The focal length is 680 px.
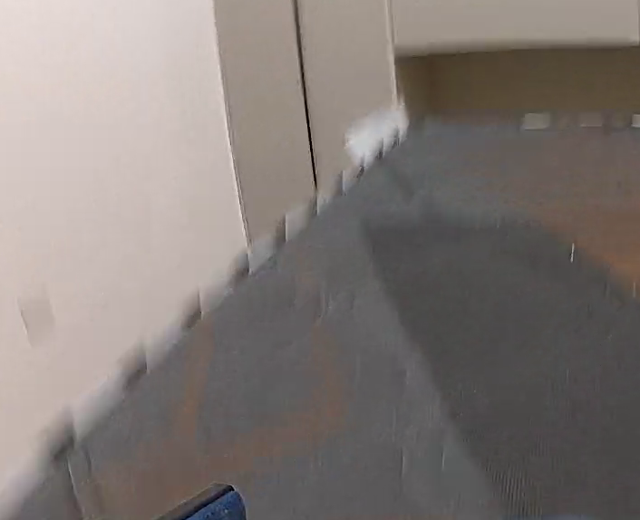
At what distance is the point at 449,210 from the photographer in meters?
0.815

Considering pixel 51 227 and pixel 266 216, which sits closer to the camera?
pixel 51 227

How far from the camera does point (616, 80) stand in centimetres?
198.7

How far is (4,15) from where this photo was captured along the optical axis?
1.282 metres

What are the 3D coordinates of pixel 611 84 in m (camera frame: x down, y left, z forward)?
(-0.592, -0.920, 2.000)

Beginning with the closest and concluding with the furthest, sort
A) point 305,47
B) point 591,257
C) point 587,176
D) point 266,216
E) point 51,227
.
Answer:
1. point 591,257
2. point 587,176
3. point 51,227
4. point 305,47
5. point 266,216

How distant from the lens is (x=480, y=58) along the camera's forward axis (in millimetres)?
2115

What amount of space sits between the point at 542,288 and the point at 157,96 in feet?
4.749

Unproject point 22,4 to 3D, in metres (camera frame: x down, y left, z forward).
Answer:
(-0.567, 0.685, 1.323)

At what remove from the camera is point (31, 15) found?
53.30 inches

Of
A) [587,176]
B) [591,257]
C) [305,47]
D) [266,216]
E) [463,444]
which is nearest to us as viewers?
[463,444]

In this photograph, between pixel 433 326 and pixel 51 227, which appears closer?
pixel 433 326

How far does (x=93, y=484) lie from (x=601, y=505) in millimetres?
313

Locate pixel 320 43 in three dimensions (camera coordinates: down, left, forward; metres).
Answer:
(-0.621, 0.018, 1.884)

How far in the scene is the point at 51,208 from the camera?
1.462 meters

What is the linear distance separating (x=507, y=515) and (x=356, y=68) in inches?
66.67

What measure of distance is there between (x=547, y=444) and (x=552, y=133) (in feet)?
3.027

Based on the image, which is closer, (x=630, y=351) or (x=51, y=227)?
(x=630, y=351)

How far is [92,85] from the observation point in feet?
5.103

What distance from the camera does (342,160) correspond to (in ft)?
6.542

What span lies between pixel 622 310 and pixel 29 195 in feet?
4.189

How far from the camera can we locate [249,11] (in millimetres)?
1917

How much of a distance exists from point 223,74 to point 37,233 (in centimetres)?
84.2
